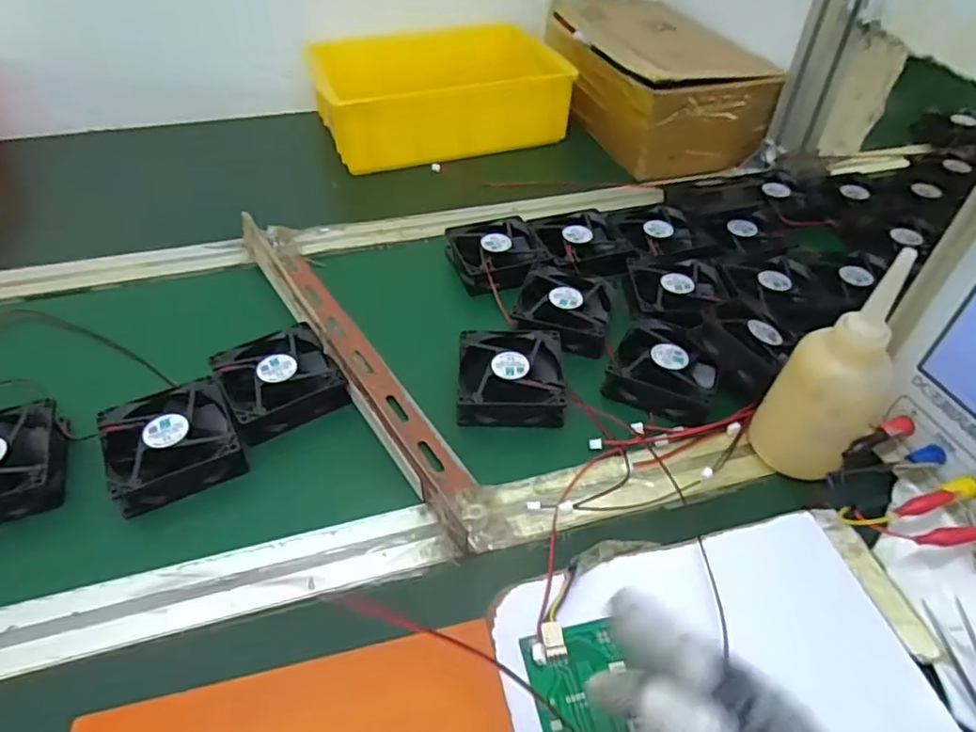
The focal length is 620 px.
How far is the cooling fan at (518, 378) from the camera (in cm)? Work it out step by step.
Edges: (457, 380), (564, 380)
Real size ≈ 8.2 cm
Apparent size = 564 − 457 = 107 px
Distance = focal length × real size ÷ apparent size = 620 × 8.2 ÷ 107 = 47.5 cm
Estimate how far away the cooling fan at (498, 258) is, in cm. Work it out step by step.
Edges: (451, 264), (545, 247)
Real size ≈ 9.1 cm
Apparent size = √((545 − 451)² + (264 − 247)²) = 96 px
Distance = focal length × real size ÷ apparent size = 620 × 9.1 ÷ 96 = 58.8 cm
